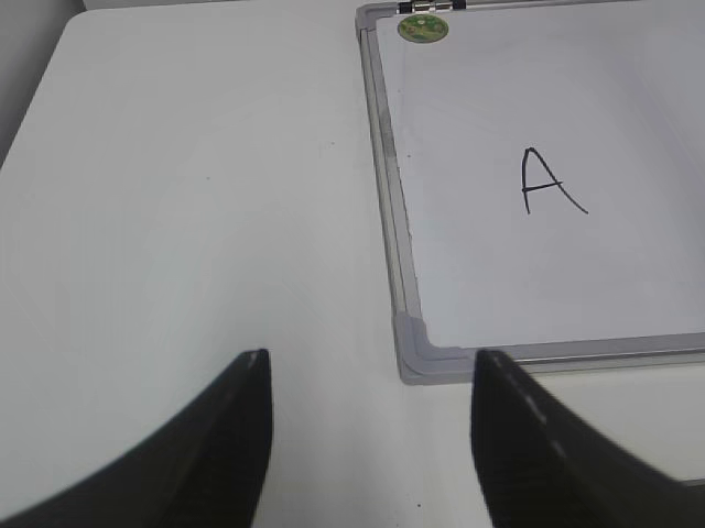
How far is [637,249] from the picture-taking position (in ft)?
1.35

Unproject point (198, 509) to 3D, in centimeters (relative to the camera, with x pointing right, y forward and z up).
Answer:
(-2.0, 7.3, -3.5)

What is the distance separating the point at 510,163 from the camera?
47.1 cm

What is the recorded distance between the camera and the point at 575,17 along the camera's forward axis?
1.966 ft

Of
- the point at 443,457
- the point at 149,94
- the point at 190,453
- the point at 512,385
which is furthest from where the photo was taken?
the point at 149,94

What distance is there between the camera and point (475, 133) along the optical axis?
1.625 feet

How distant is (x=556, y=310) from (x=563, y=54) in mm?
308

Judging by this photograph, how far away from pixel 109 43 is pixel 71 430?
17.29 inches

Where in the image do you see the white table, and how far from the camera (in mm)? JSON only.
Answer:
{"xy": [188, 199], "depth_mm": 466}

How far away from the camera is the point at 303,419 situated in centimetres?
35.0

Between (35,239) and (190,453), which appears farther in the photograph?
(35,239)

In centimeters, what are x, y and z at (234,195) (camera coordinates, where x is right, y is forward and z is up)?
(-10.2, 46.7, 4.4)

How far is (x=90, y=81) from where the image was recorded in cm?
56.7

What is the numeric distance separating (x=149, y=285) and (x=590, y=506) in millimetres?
394

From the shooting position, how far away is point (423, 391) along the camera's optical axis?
35.9cm

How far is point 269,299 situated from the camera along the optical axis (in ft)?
1.32

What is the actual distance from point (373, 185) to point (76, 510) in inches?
16.41

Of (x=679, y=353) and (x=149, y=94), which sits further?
(x=149, y=94)
